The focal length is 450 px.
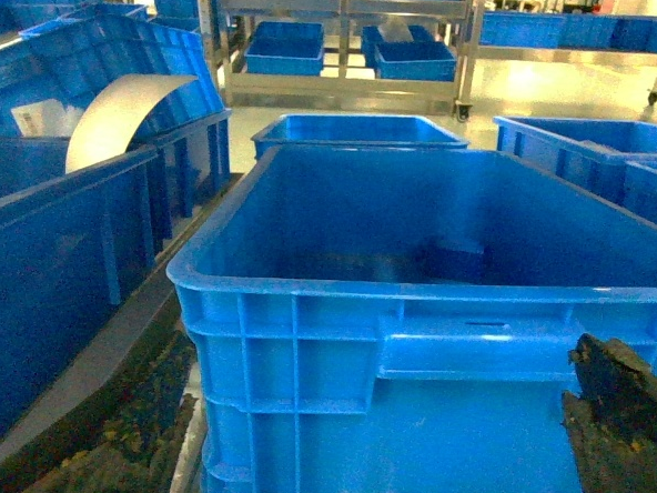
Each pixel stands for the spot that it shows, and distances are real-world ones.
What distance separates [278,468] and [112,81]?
56.8 centimetres

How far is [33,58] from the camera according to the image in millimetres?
607

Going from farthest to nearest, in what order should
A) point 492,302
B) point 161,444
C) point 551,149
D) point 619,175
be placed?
point 551,149 → point 619,175 → point 492,302 → point 161,444

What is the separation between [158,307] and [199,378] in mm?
120

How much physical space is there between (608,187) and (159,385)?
0.68 metres

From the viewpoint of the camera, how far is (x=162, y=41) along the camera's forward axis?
756 mm

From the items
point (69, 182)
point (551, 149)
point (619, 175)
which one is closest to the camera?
point (69, 182)

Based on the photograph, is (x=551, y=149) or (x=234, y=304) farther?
(x=551, y=149)

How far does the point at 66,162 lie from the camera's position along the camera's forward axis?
1.944ft

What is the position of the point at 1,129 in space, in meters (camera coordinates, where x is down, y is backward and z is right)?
(-0.165, -0.645, -0.459)

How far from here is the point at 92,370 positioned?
393mm

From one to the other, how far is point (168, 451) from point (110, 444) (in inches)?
0.72

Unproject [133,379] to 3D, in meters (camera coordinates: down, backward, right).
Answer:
(0.024, -0.082, -0.035)

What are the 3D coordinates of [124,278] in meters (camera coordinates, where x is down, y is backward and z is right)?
(0.037, -0.528, -0.236)

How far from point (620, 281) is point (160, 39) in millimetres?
744

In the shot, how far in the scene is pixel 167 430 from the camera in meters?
0.09

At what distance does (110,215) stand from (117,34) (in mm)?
294

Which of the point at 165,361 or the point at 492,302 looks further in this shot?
the point at 492,302

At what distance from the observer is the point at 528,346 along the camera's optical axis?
0.685ft

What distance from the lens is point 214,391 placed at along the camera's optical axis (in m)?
0.25

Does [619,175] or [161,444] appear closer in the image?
[161,444]

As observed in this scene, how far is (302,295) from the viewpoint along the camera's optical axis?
8.43 inches

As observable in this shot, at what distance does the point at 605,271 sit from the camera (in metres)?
0.36
